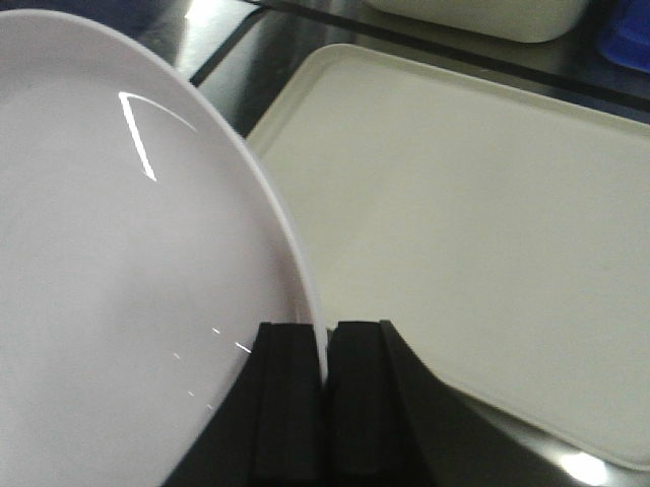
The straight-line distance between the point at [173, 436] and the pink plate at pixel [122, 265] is 6 centimeters.
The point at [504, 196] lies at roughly 40 centimeters from the camera.
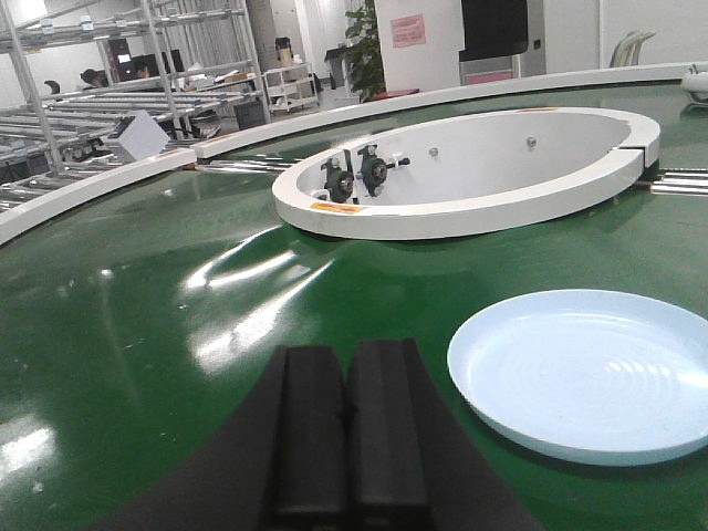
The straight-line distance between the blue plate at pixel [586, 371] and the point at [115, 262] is 63 centimeters.
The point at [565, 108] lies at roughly 106 centimeters from the camera.
